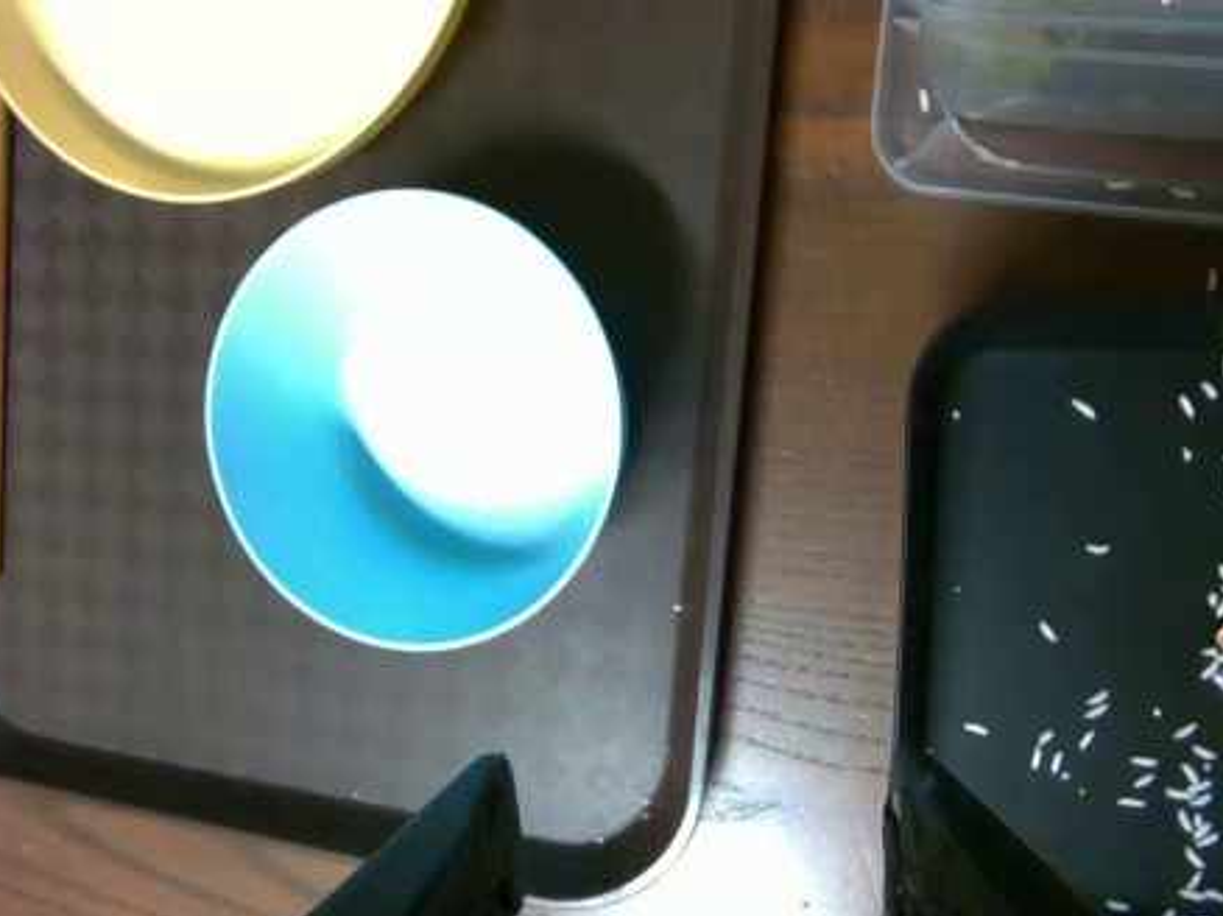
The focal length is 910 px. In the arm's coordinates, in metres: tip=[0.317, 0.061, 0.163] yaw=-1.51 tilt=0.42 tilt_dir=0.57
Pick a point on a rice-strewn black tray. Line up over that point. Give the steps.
Rice-strewn black tray: at (1042, 484)
Where the gripper would land: (814, 581)
Error right in the image ≈ 0.062 m
Error up in the image ≈ 0.029 m
Image right, in the arm's axes = (cos(yaw), sin(yaw)) = (cos(-1.51), sin(-1.51)) = (0.061, -0.998)
Image up, in the arm's axes = (-sin(yaw), cos(yaw)) = (0.998, 0.061)
Move = error right × image right + error up × image up = 0.062 × (0.061, -0.998) + 0.029 × (0.998, 0.061) = (0.033, -0.060) m
Target = tip + move = (0.317, 0.061) + (0.033, -0.060) = (0.350, 0.001) m
Distance to move = √(0.033² + (-0.060)²) = 0.068 m
Lined up before moving (within 0.02 m)? 0.068 ≥ 0.02, so no
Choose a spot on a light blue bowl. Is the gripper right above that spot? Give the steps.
Light blue bowl: at (417, 400)
Where the gripper would land: (814, 581)
Error right in the image ≈ -0.122 m
Error up in the image ≈ 0.053 m
Image right, in the arm's axes = (cos(yaw), sin(yaw)) = (cos(-1.51), sin(-1.51)) = (0.061, -0.998)
Image up, in the arm's axes = (-sin(yaw), cos(yaw)) = (0.998, 0.061)
Move = error right × image right + error up × image up = -0.122 × (0.061, -0.998) + 0.053 × (0.998, 0.061) = (0.045, 0.125) m
Target = tip + move = (0.317, 0.061) + (0.045, 0.125) = (0.362, 0.186) m
Distance to move = √(0.045² + 0.125²) = 0.133 m
Lined up (within 0.02 m)? 0.133 ≥ 0.02, so no
